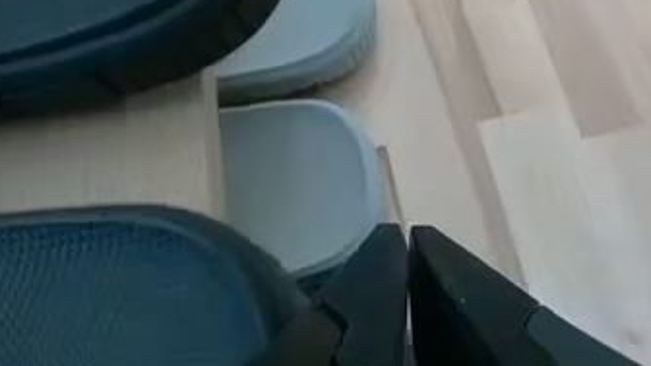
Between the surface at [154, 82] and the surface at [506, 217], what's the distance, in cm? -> 18.4 cm.
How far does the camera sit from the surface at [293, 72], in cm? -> 29.3 cm.
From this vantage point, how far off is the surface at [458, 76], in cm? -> 30.5 cm.
